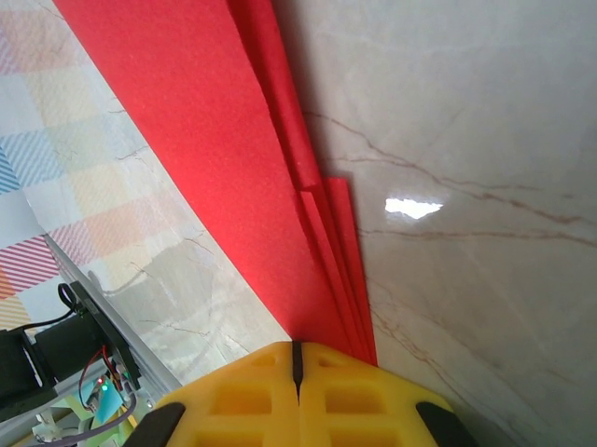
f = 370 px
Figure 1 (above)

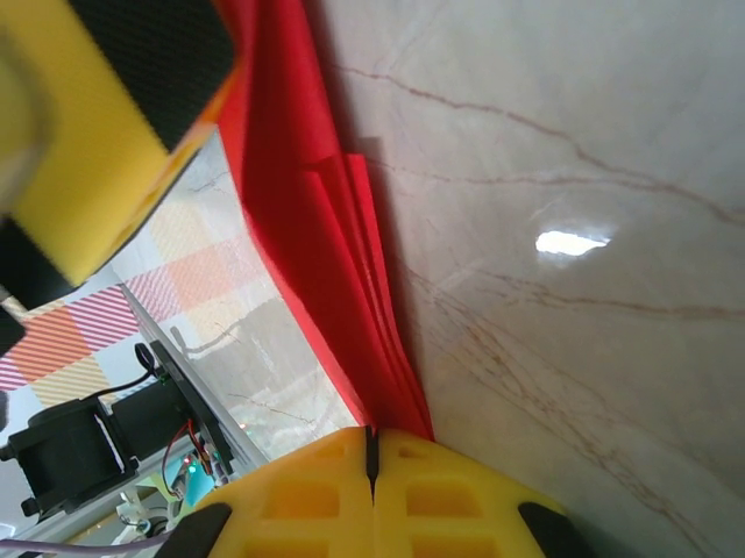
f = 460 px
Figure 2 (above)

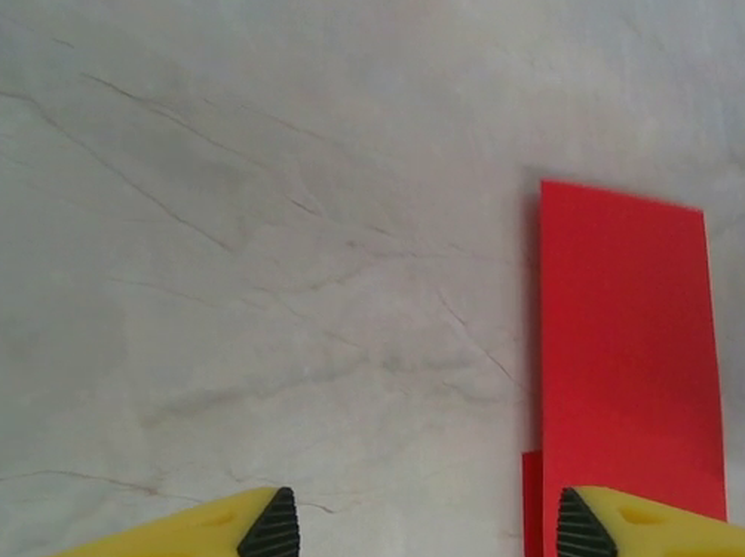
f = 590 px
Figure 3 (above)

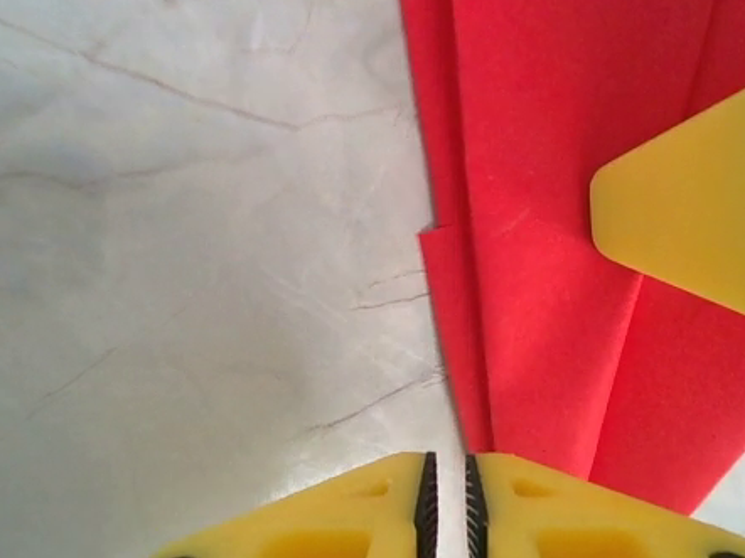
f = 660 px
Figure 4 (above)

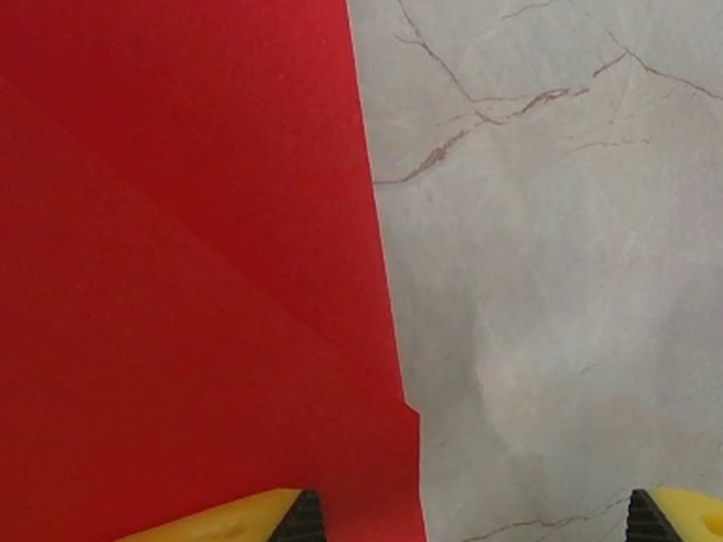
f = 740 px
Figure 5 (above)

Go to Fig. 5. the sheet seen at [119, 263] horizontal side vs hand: left
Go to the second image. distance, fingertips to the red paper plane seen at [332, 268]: 41 mm
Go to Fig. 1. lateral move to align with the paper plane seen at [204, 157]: left by 22 mm
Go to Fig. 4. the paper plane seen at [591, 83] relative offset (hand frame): right by 26 mm, then up by 44 mm, then forward by 55 mm
